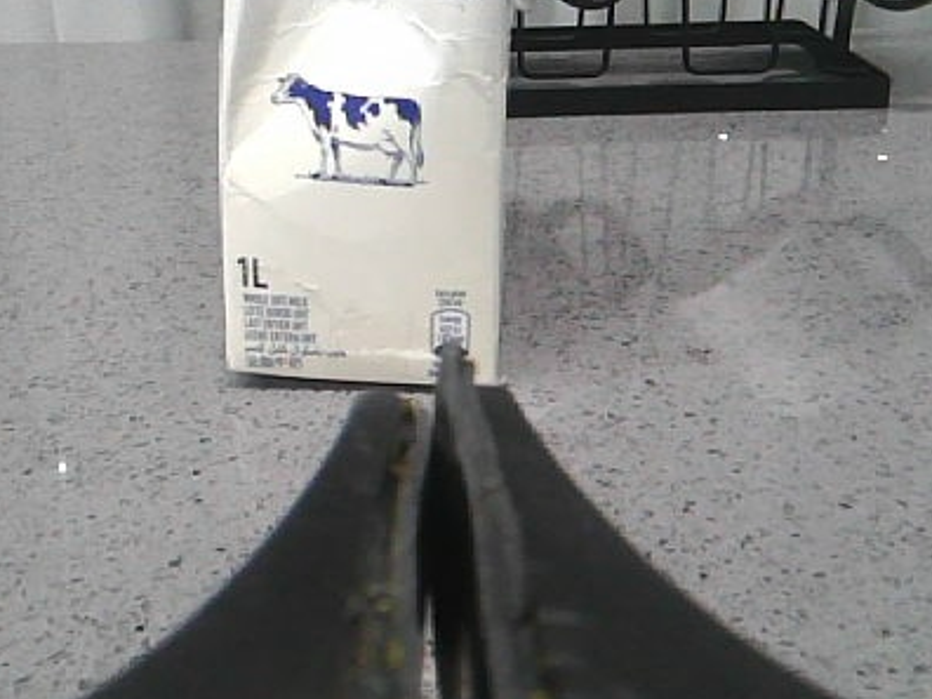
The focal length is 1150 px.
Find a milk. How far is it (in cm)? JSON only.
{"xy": [368, 43], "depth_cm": 28.0}
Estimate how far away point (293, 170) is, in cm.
29.3
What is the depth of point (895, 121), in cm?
53.4
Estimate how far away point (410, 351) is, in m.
0.307
